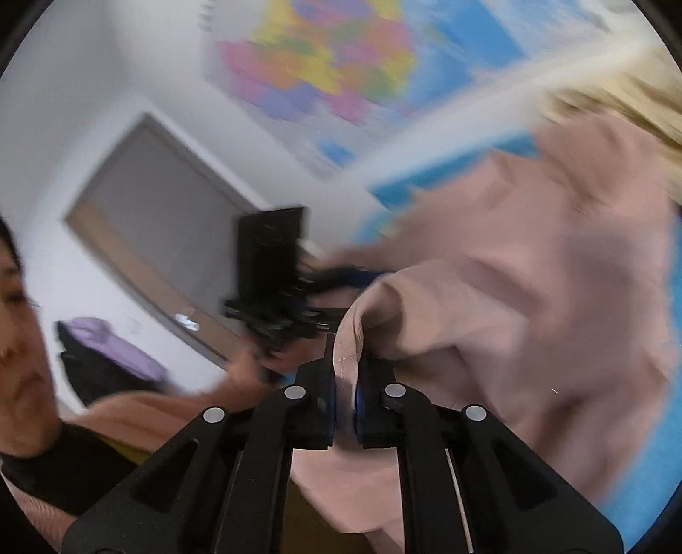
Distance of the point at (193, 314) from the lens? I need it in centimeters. That's 140.0 cm.
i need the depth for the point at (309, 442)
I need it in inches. Approximately 2.6 in.
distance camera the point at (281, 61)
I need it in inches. I'd estimate 17.7 in.
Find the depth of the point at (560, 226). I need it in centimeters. 18.9 cm or so.
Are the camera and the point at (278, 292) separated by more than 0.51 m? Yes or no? no
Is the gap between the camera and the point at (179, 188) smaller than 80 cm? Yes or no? no
